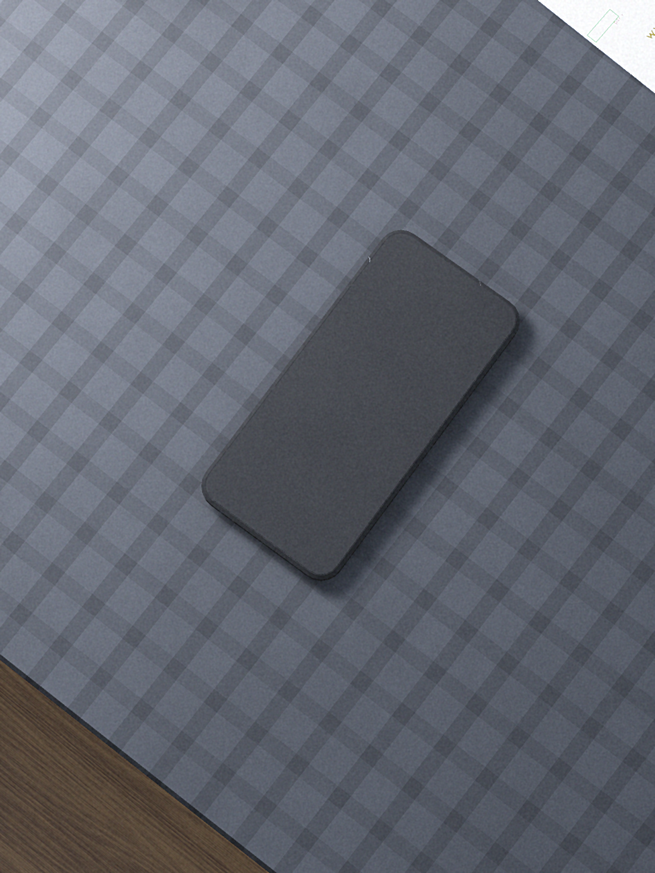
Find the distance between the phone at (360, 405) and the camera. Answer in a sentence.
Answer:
The distance between the lens and the phone at (360, 405) is 41.0 inches.
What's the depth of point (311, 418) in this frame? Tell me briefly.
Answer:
The depth of point (311, 418) is 41.0 inches.
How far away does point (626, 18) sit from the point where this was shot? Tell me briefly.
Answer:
Looking through the camera, point (626, 18) is about 42.5 inches away.
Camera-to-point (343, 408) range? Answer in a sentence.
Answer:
As far as I can tell, point (343, 408) is 41.0 inches from the camera.
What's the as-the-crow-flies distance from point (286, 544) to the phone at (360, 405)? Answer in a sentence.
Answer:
The Euclidean distance from point (286, 544) to the phone at (360, 405) measures 2.6 inches.
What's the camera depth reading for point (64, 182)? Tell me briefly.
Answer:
The distance between the lens and point (64, 182) is 42.1 inches.
